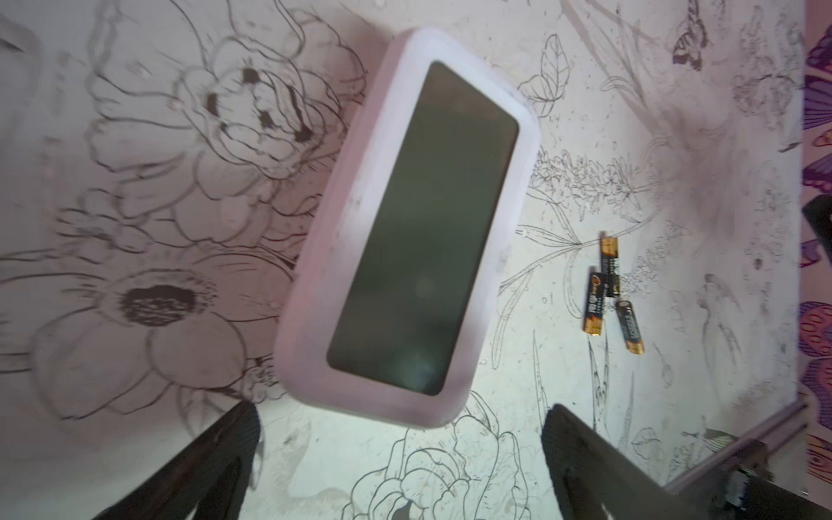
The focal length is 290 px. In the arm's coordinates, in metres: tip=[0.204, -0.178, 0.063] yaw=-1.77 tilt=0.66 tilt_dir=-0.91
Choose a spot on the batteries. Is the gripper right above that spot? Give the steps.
Batteries: pixel (594, 306)
Spot straight below the gripper: (392, 410)
Gap right in the image ~ 0.182 m
Gap up in the image ~ 0.016 m
Image right, in the arm's axes = (cos(yaw), sin(yaw)) = (cos(-1.77), sin(-1.77)) = (-0.198, -0.980)
Image up, in the arm's axes = (-sin(yaw), cos(yaw)) = (0.980, -0.198)
Move = gap right * image right + gap up * image up = 0.182 * (-0.198, -0.980) + 0.016 * (0.980, -0.198) = (-0.020, -0.182) m
New position = tip + move = (0.204, -0.178) + (-0.020, -0.182) = (0.184, -0.360) m
Distance to move = sqrt((-0.020)**2 + (-0.182)**2) = 0.183 m
Lined up (within 0.02 m)? 0.183 >= 0.02, so no
